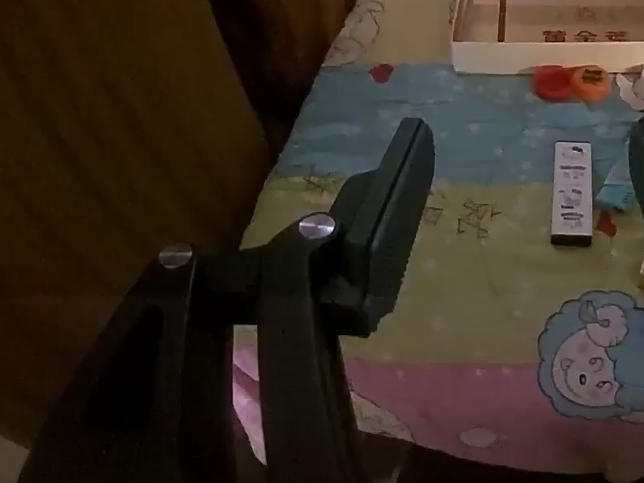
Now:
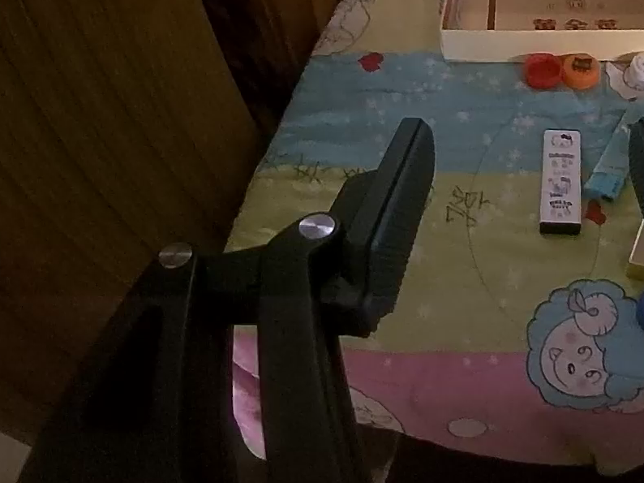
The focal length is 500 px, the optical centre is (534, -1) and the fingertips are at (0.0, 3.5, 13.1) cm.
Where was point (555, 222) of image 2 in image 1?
[567, 234]
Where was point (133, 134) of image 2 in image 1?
[145, 145]
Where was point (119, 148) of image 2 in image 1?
[131, 160]
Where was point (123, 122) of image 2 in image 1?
[135, 133]
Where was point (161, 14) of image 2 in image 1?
[172, 24]
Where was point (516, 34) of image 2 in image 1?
[526, 46]
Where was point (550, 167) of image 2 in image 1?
[562, 178]
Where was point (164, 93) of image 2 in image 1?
[176, 105]
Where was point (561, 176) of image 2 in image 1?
[573, 188]
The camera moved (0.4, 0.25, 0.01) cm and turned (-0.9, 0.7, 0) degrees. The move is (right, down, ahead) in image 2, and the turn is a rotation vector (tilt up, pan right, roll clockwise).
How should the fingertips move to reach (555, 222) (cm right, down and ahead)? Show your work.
In image 1: (567, 234)
Lens distortion: too large to triangulate
Depth: about 27.4 cm
Right of the camera: about 1.3 cm
Down from the camera: about 13.2 cm
Offset = (right, down, depth) - fingertips = (1.3, 13.2, 27.4) - (0.0, 3.5, 13.1) = (1.3, 9.7, 14.3) cm
Would the fingertips close on that exact spot? no
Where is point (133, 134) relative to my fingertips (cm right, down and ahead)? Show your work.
In image 1: (145, 145)
Lens distortion: too large to triangulate
Depth: about 19.8 cm
Right of the camera: about -21.7 cm
Down from the camera: about 7.3 cm
Offset = (right, down, depth) - fingertips = (-21.7, 7.3, 19.8) - (0.0, 3.5, 13.1) = (-21.7, 3.8, 6.7) cm
Would the fingertips close on that exact spot? no
